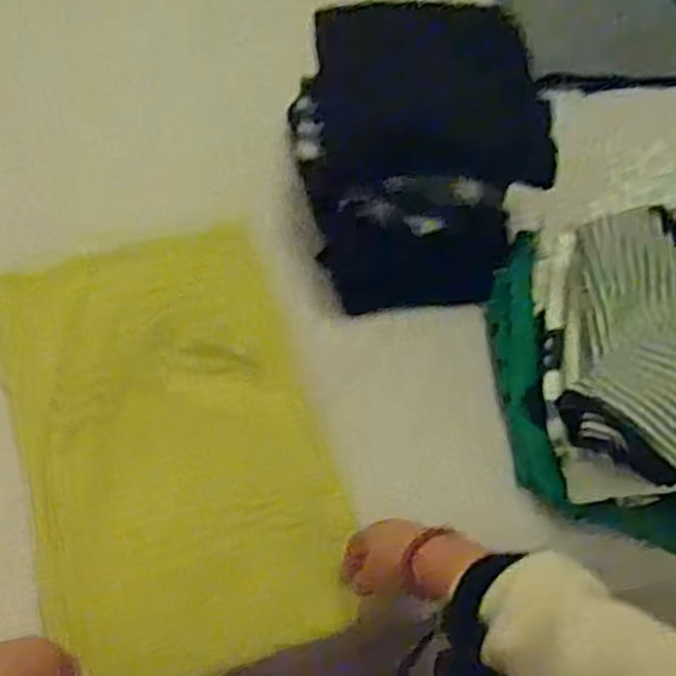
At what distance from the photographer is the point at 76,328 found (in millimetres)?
735

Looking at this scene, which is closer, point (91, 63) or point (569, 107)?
point (569, 107)

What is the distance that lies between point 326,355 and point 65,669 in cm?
42.6

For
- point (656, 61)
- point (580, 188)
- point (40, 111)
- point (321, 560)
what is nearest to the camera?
point (321, 560)

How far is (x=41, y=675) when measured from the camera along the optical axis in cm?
46.8

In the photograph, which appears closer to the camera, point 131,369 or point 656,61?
point 131,369

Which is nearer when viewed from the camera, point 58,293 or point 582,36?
point 58,293

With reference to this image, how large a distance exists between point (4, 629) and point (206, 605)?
0.193m

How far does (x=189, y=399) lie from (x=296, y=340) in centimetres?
14.8

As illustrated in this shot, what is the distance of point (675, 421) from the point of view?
66.8cm

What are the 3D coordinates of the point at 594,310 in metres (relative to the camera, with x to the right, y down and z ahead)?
(0.228, -0.018, 0.740)

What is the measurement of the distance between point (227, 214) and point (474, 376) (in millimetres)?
990

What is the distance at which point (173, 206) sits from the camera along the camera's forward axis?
167.6cm

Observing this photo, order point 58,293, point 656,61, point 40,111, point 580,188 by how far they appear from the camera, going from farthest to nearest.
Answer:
1. point 40,111
2. point 656,61
3. point 580,188
4. point 58,293

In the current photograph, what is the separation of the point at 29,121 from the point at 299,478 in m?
1.148

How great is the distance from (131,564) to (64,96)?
120.9 cm

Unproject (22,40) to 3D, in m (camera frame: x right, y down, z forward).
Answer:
(-0.620, -0.568, 1.482)

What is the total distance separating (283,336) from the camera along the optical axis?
790 millimetres

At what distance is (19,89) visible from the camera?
58.48 inches

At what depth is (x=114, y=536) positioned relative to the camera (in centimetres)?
63.5

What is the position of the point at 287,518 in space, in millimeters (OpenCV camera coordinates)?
(-47, 167, 670)

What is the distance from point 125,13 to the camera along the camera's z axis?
1.573 metres

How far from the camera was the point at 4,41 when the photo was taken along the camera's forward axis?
4.756ft
